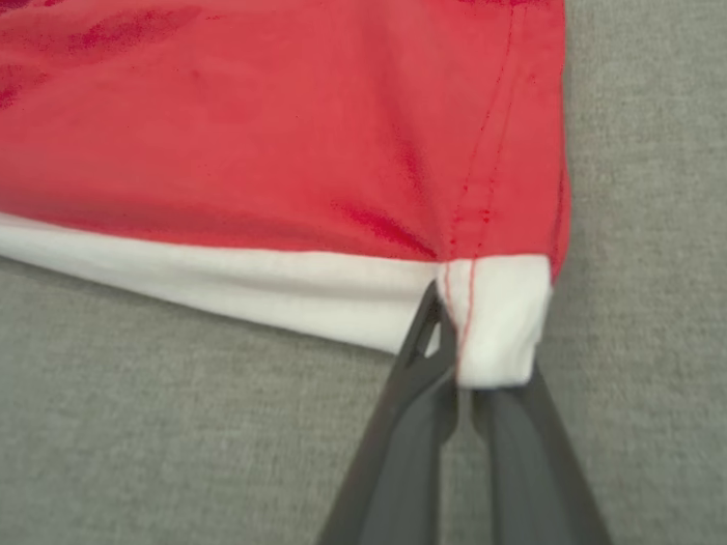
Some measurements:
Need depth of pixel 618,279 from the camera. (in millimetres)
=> 106 millimetres
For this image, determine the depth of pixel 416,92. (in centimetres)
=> 13.8 centimetres
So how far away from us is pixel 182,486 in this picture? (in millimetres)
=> 123 millimetres
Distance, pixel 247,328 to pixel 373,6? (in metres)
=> 0.113 metres
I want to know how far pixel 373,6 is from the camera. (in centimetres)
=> 16.9 centimetres
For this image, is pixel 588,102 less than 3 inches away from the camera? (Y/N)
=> N
